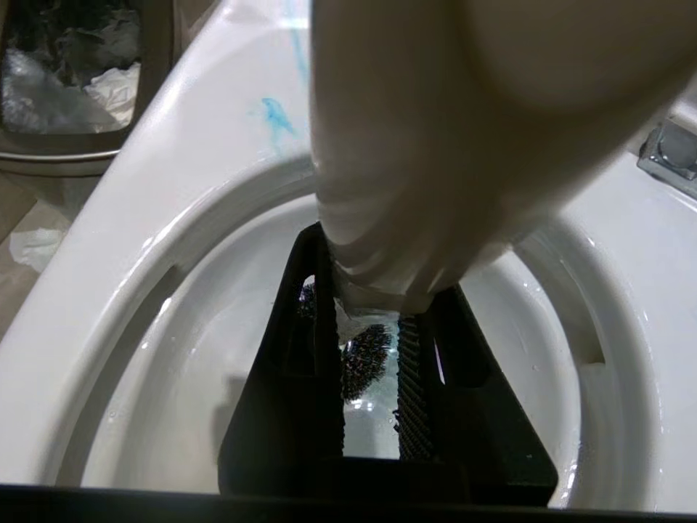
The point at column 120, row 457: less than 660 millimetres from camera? yes
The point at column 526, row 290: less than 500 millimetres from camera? yes
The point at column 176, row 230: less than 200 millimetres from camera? no
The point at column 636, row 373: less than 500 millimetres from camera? yes
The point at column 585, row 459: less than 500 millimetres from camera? yes
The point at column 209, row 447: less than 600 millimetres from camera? yes
